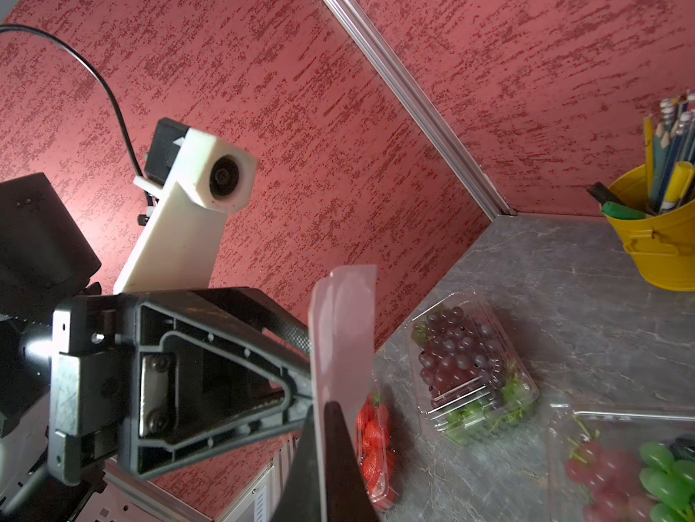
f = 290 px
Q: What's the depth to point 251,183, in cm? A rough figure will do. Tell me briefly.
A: Roughly 15cm from the viewpoint.
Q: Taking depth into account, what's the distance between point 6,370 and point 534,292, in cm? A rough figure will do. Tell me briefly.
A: Just about 63cm.
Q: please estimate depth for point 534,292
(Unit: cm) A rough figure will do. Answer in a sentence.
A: That's 52cm.
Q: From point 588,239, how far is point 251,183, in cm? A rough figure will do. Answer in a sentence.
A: They're about 58cm apart.
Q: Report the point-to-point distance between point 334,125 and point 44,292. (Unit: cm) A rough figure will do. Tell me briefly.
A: About 58cm.
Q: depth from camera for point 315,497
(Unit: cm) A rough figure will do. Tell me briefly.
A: About 6cm from the camera.
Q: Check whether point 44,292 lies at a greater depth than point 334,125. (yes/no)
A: No
